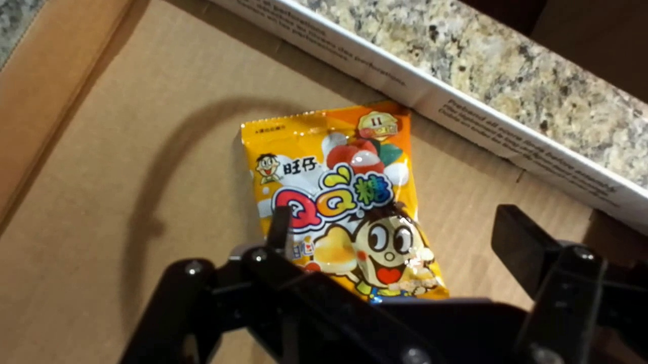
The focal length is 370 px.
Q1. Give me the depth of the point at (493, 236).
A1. 16.1 cm

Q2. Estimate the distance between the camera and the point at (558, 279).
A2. 9.7 cm

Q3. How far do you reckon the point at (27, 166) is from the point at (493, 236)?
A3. 23.1 cm

